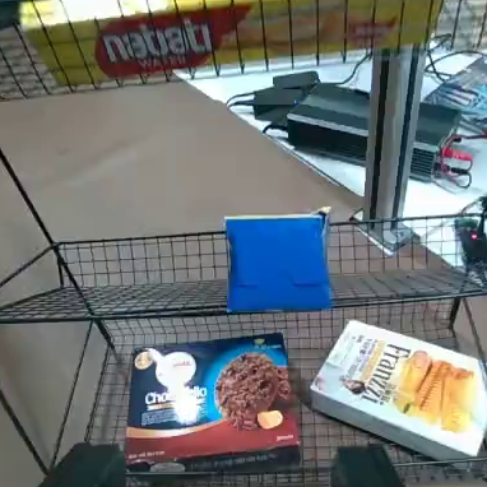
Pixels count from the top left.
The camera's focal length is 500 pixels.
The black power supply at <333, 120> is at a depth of 0.763 metres.
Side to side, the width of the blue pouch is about 0.054 metres.
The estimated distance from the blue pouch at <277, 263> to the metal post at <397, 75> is 0.325 metres.
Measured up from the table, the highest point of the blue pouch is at 0.290 metres.
